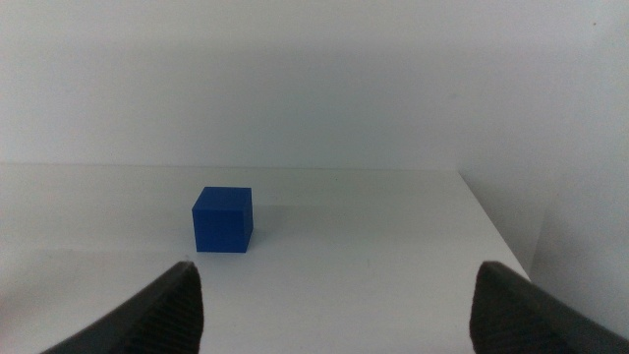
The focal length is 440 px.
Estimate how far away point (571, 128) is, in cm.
62.0
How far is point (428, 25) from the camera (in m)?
0.572
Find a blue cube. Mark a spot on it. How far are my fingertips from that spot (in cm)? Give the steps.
Where the fingertips would meet: at (335, 299), depth ≈ 11.9 cm
Blue cube: at (223, 207), depth ≈ 43.6 cm
Ahead = object depth − fingertip depth = 43.6 − 11.9 = 31.7 cm
Right of the fingertips ≈ -9.0 cm
Down from the fingertips ≈ -0.4 cm
Total distance = √(ahead² + right² + down²) = √(31.7² + (-9.0)² + (-0.4)²) = 33.0 cm
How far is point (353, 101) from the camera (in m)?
0.616
